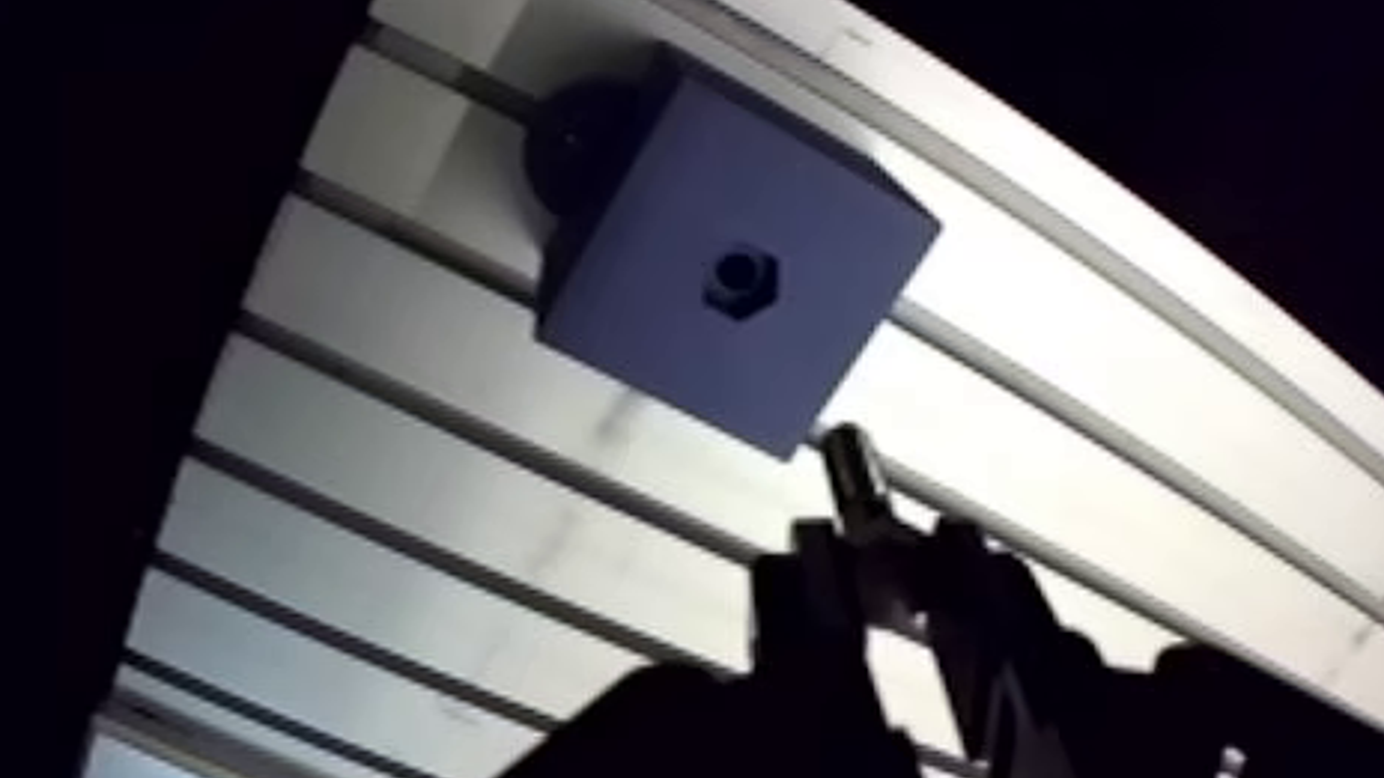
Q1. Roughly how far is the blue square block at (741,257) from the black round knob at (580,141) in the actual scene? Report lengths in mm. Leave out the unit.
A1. 68

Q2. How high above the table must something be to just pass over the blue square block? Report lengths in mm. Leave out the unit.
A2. 71

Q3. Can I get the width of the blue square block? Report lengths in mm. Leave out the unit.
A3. 76

